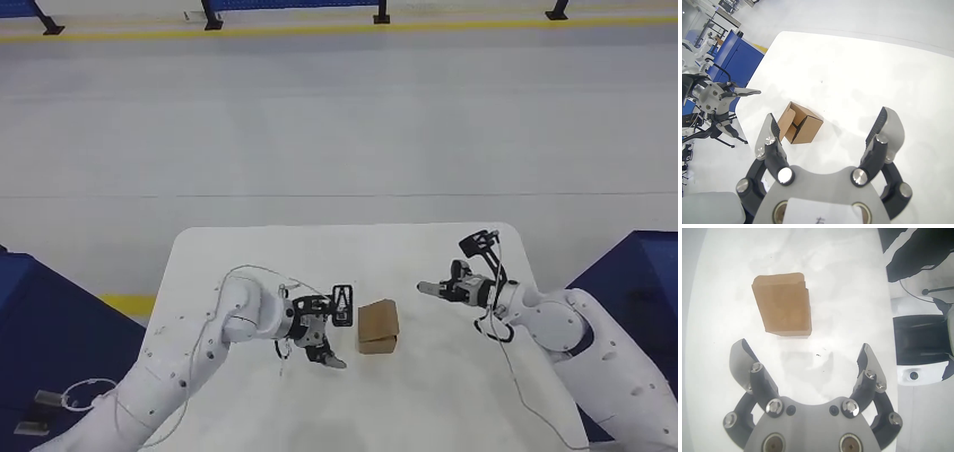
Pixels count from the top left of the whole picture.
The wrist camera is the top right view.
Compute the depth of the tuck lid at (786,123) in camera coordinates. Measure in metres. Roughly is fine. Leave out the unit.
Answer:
0.25
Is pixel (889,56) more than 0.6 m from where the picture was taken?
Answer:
no
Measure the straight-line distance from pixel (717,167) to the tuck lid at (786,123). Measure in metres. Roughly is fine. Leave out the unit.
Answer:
3.10
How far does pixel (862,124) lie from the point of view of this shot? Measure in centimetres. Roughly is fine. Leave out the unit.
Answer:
26
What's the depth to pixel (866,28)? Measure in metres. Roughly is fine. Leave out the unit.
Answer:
1.12
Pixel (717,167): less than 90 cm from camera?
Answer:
no
